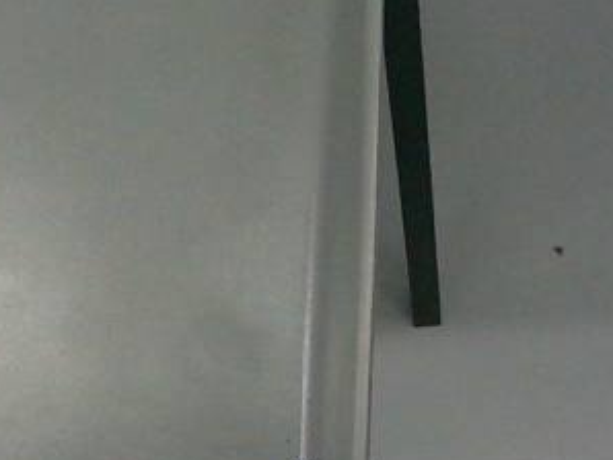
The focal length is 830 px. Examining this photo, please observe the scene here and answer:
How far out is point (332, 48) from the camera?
0.128 m

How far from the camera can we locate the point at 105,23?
133 mm

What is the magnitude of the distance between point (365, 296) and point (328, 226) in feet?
0.039

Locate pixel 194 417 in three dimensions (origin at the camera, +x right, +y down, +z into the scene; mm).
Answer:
(-15, 25, 108)

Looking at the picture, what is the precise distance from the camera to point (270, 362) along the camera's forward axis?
110mm

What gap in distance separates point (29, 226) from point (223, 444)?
1.73 inches

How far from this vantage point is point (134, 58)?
0.425 ft

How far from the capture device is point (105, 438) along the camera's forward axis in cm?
10.8

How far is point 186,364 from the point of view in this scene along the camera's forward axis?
0.363ft

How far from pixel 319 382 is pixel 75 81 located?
6.2 centimetres

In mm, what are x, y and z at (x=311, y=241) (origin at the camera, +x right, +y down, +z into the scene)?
(1, 2, 115)

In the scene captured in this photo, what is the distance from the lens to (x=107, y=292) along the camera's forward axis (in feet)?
0.379

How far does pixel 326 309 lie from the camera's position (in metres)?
0.111

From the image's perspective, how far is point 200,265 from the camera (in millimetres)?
116

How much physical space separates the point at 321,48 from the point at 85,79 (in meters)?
0.037

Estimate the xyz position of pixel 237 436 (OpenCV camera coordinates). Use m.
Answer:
(-0.009, 0.027, 0.107)
